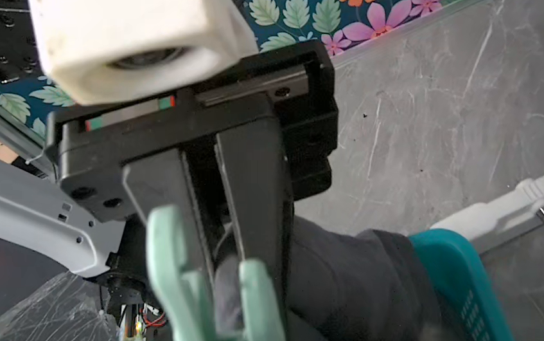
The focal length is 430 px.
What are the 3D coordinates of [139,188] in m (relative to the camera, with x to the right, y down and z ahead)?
(-0.040, 0.004, 0.137)

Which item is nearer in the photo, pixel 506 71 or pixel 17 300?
pixel 506 71

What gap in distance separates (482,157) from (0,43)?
0.50m

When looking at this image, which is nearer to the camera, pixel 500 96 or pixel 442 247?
pixel 442 247

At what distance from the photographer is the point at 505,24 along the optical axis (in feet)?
1.96

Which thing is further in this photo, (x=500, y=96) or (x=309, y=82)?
(x=500, y=96)

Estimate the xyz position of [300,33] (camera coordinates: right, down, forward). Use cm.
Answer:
(5.3, -22.4, 72.5)

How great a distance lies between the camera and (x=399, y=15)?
720mm

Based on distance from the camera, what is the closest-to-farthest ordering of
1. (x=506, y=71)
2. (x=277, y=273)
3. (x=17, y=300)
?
(x=277, y=273) → (x=506, y=71) → (x=17, y=300)

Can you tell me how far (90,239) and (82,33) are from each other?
42.0 cm

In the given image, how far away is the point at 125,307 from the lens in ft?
2.11

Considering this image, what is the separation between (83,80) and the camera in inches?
3.03

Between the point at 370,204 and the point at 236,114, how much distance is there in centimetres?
44.3

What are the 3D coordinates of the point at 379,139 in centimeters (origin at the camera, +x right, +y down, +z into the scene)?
(15.2, -4.4, 59.5)

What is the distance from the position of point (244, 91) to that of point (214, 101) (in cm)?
1.1

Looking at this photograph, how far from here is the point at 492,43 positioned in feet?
1.94

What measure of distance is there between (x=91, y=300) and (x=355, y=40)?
22.64 inches

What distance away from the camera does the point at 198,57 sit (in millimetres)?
82

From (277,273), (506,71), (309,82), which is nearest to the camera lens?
(277,273)

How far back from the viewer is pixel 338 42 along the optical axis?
751 mm

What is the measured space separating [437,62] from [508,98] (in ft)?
0.37

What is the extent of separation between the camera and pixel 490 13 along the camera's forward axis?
61.8 cm

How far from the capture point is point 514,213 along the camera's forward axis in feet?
1.46
